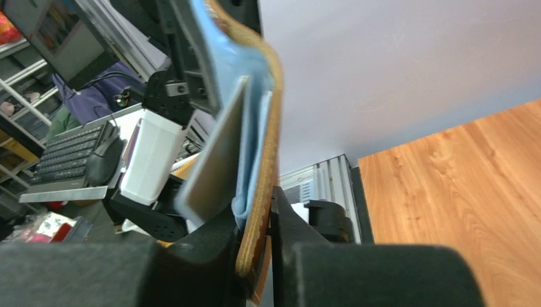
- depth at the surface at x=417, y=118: 27.3 inches
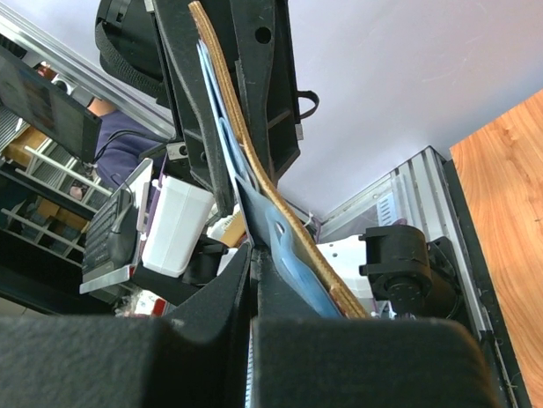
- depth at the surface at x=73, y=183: 160.4 inches
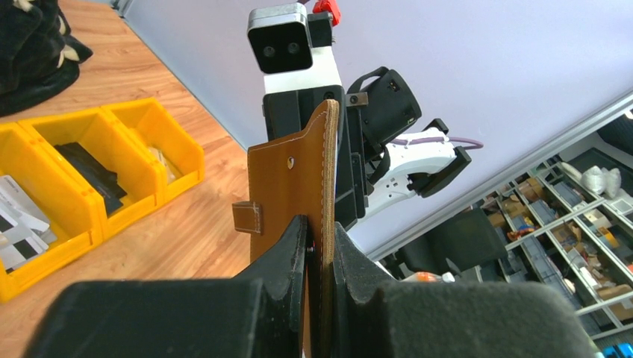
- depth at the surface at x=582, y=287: 151.0 inches
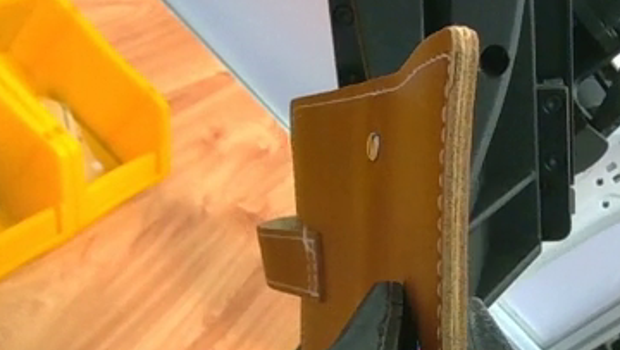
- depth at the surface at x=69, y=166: 21.7 inches
